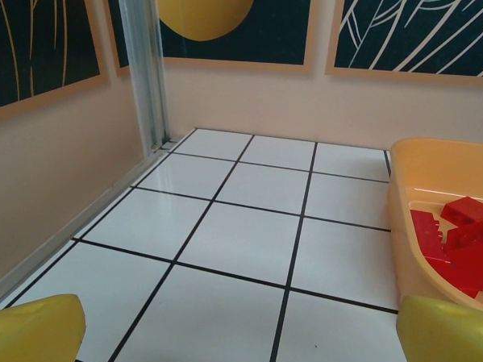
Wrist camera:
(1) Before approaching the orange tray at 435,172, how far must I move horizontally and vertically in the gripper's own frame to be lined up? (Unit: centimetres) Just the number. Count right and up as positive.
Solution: 21.8, -6.1
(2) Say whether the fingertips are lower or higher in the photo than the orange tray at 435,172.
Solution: lower
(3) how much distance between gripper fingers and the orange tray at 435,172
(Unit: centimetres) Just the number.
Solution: 34.2
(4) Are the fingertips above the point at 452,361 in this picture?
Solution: yes
